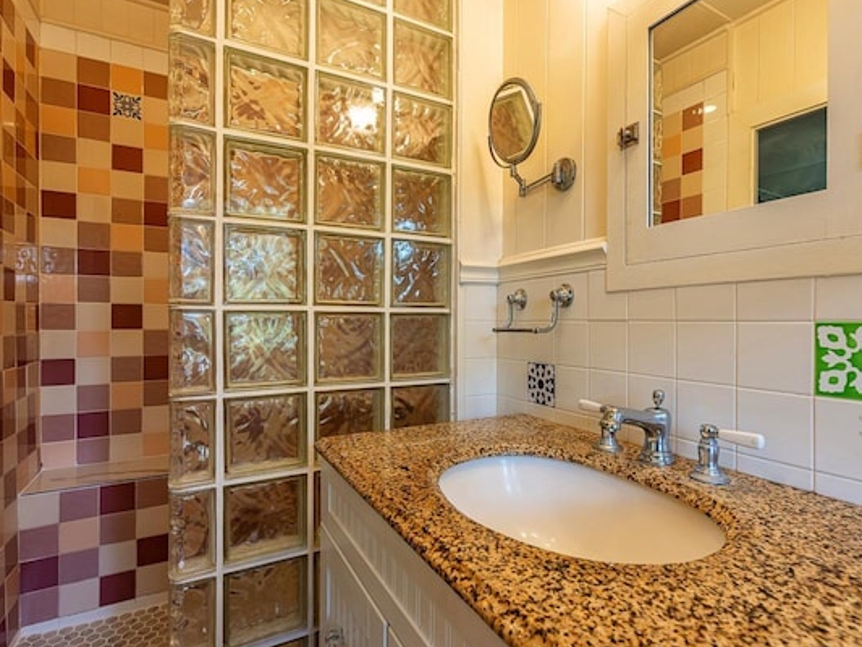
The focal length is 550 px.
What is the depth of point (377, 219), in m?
1.258
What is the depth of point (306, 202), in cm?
116.9
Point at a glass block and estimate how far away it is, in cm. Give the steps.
Position in the image: (191, 532)
Edge pixels: (185, 576), (194, 492)
Apparent size = √((194 - 185)² + (576 - 492)²) = 84 px
Physical size ≈ 16.7 cm
Depth = focal length × physical size / apparent size = 550 × 16.7 / 84 = 109.3 cm
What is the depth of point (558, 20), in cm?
122.0
